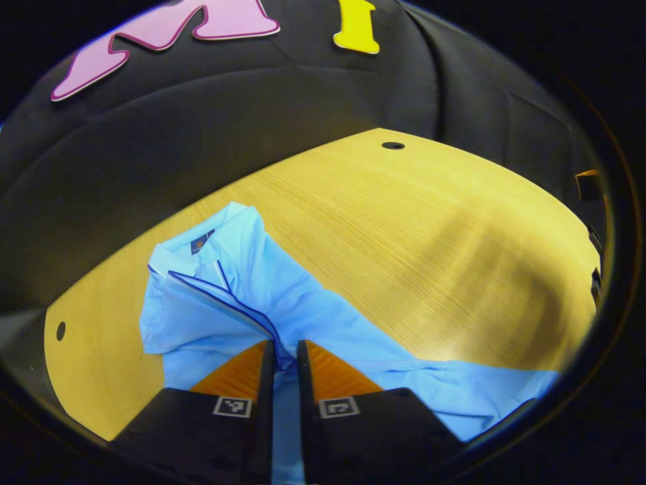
Is the light blue shirt at (301,300) nearer the camera than the wooden table at (429,235), or is it the reverse?
the light blue shirt
Is point (362,296) nearer the camera than point (418,219), or is it the reverse?
point (362,296)
Is point (178,98) nearer the camera than point (108,240), or is it the reverse?
point (178,98)
